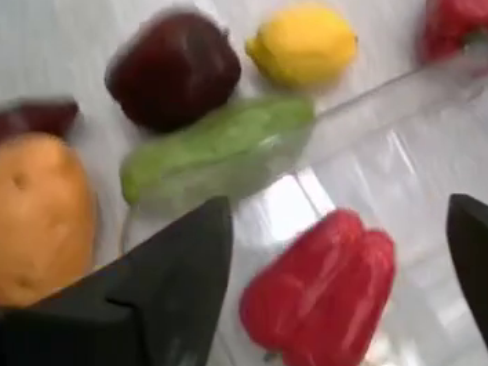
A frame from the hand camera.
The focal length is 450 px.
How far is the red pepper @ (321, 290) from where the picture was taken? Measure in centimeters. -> The red pepper @ (321, 290) appears at a camera distance of 22.0 centimeters.
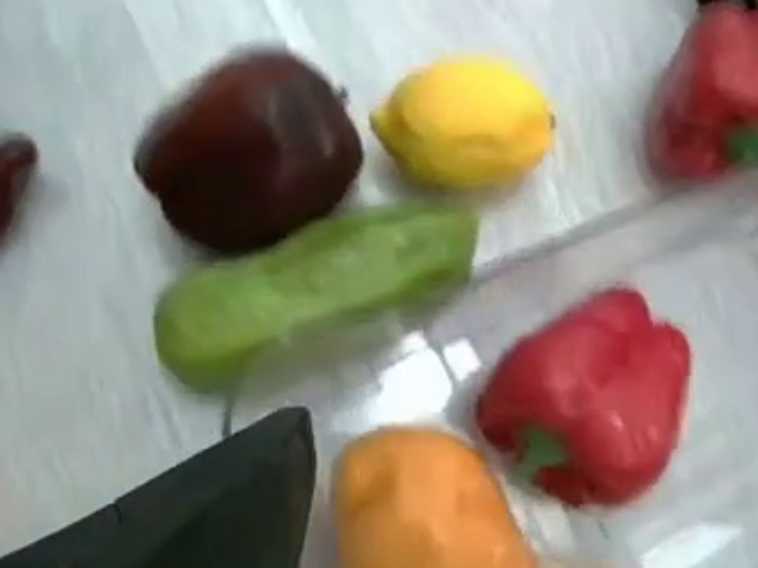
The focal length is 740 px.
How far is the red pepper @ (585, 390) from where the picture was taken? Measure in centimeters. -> The red pepper @ (585, 390) appears at a camera distance of 24.5 centimeters.
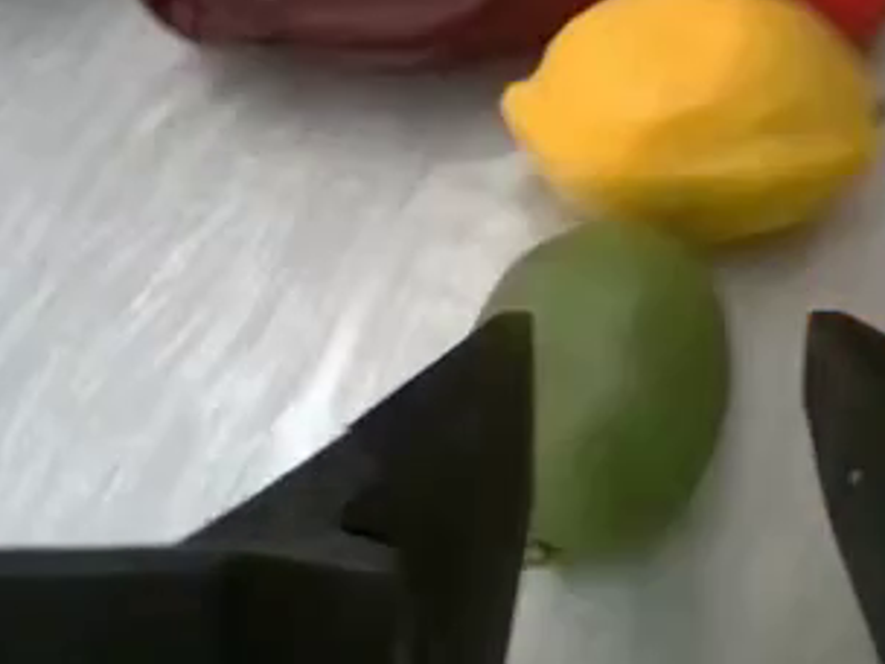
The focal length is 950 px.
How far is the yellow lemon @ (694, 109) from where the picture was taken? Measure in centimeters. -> The yellow lemon @ (694, 109) appears at a camera distance of 16.7 centimeters.
